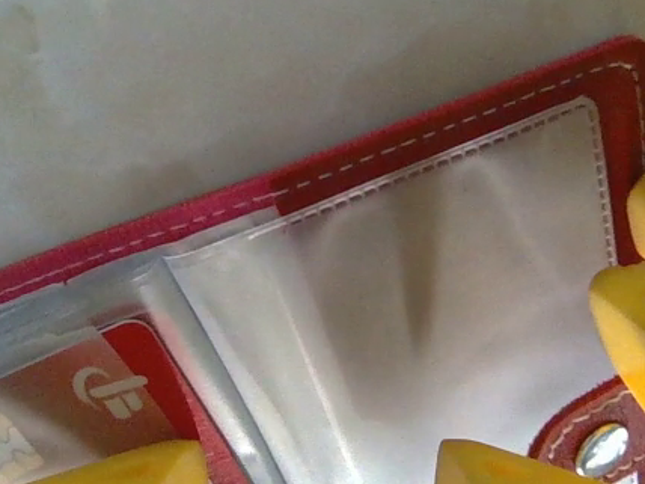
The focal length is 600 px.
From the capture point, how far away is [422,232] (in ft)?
0.297

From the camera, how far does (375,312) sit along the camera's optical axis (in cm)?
9.4

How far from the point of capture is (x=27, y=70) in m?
0.071

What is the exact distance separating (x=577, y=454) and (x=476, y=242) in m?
0.054

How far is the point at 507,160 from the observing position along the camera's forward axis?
8.8cm

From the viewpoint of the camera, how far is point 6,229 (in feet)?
0.256

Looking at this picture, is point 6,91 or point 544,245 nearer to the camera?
point 6,91

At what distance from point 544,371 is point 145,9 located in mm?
87

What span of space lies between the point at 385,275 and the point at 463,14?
3.9 cm

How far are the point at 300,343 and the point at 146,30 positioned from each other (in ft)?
0.165

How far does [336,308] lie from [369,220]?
0.049 ft

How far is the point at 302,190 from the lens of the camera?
84 mm

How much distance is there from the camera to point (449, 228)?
91 mm

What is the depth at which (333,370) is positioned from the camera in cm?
9.7

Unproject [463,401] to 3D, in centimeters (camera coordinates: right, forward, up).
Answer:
(2.5, 10.5, -2.8)

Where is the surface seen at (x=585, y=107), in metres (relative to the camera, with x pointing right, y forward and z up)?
(0.039, 0.088, 0.020)

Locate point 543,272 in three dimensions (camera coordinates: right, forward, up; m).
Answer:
(0.036, 0.098, -0.005)

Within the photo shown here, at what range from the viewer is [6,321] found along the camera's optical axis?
0.265 feet
